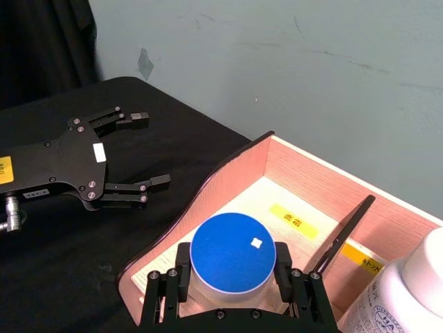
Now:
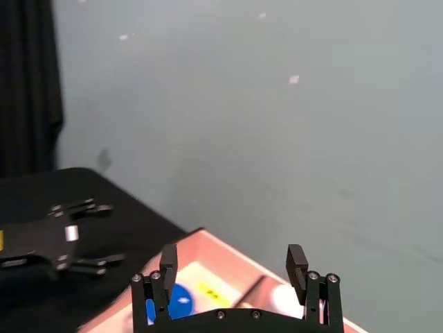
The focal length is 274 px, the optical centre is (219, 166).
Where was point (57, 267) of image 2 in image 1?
[87, 196]
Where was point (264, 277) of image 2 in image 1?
[374, 197]
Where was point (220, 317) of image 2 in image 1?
on the gripper
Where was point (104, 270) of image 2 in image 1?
[146, 197]
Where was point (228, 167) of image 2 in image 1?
[302, 44]
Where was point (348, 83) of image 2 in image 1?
out of view
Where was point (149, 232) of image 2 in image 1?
[205, 142]
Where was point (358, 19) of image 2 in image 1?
out of view
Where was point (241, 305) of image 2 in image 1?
[346, 243]
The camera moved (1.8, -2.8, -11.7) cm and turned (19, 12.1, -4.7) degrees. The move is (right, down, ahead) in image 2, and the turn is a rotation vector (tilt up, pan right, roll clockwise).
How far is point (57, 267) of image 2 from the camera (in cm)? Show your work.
In image 1: (87, 196)
Lens distortion: small
Corrected for the turn = (87, 196) rotated by (-19, -12.1, 4.7) degrees = (-20, 291)
Disparity in x = -20 - 57 = -77 px
Pixels from centre = -20 - 219 = -239 px
Depth = (focal length · move right - pixels from centre · move ahead) / disparity = (274 · 1.8 - (-239) · (-11.7)) / (-77) = (493.2 - 2796.3) / (-77) = -2303.1 / (-77) = 29.9 cm
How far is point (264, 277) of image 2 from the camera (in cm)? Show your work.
In image 1: (374, 197)
Lens distortion: small
Corrected for the turn = (374, 197) rotated by (-19, -12.1, 4.7) degrees = (309, 300)
Disparity in x = 309 - 264 = 45 px
Pixels from centre = 309 - 219 = 90 px
Depth = (focal length · move right - pixels from centre · move ahead) / disparity = (274 · 1.8 - 90 · (-11.7)) / 45 = (493.2 - (-1053)) / 45 = 1546.2 / 45 = 34.4 cm
